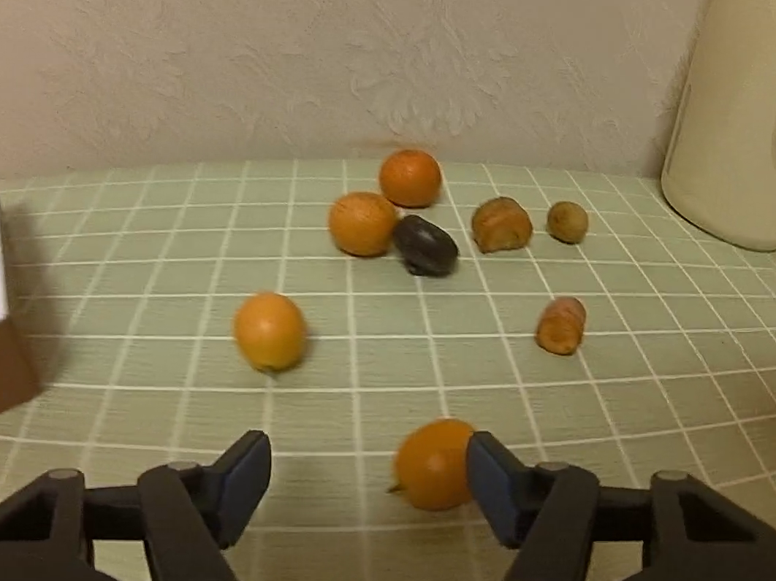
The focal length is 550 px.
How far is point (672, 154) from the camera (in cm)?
40.2
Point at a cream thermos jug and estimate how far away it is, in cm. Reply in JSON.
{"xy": [769, 64], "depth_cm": 28.0}
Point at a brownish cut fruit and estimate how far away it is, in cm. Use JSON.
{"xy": [501, 225], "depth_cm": 31.7}
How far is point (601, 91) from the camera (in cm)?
42.5
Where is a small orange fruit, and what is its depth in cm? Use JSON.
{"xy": [412, 176], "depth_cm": 35.3}
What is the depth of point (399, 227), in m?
0.30
